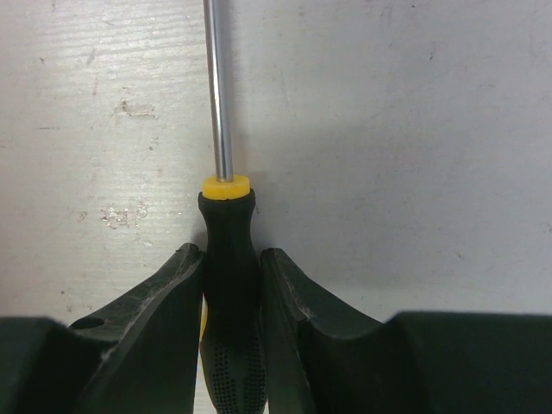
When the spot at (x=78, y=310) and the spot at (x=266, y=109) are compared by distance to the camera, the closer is the spot at (x=266, y=109).
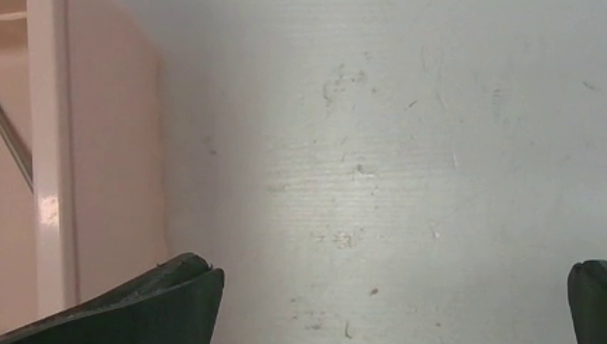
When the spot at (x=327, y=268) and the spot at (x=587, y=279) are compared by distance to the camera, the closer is the spot at (x=587, y=279).
